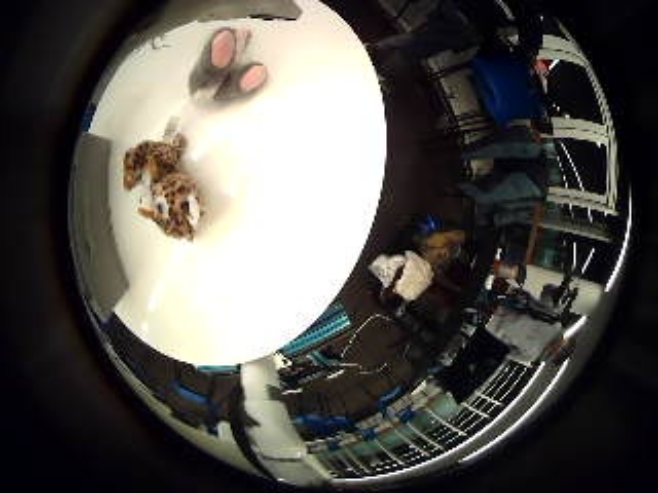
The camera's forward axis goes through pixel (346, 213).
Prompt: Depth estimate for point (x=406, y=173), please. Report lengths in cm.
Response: ~131.9 cm

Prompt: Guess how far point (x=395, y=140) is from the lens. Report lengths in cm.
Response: ~123.4 cm

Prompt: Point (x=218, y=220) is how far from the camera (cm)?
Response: ~18.9 cm

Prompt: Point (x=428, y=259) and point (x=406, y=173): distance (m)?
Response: ~0.758 m

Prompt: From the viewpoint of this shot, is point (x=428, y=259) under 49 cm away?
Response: no

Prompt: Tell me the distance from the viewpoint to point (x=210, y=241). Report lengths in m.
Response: ~0.185 m

